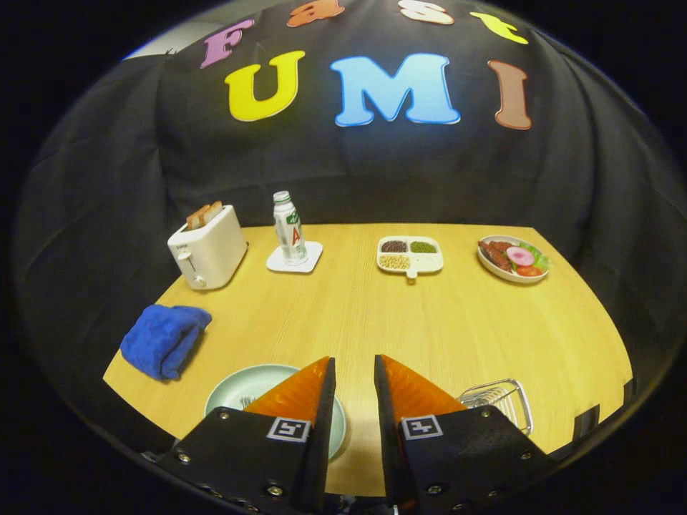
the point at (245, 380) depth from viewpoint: 9.7 inches
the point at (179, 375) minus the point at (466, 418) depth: 8.6 inches
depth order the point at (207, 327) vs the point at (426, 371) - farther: the point at (207, 327)
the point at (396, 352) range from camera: 11.8 inches
